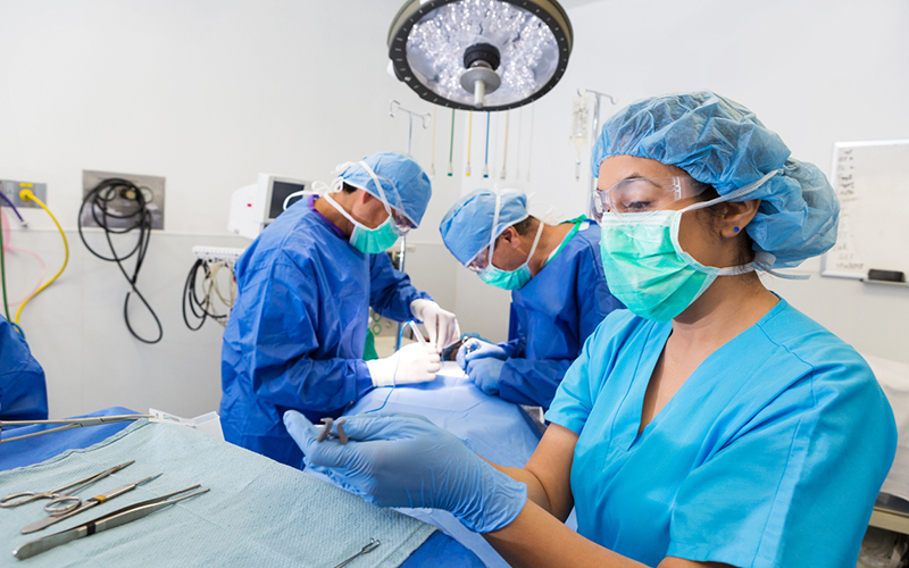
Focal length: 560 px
The breadth of the surgeon's face mask at 656,253 is about 15.1 centimetres.
At its longest, the blue surgical cap at 732,166 measures roughly 23.0 centimetres.
In actual size, the bigger of the black coiled cable at 131,224 and the metal surgical instrument at 106,521 is the black coiled cable.
From the lens, the metal surgical instrument at 106,521 is about 42.2 centimetres away.
The blue surgical cap at 732,166 has a depth from the camera of 51.4 centimetres.
The range from the camera to the black coiled cable at 131,224 is 148.5 centimetres.
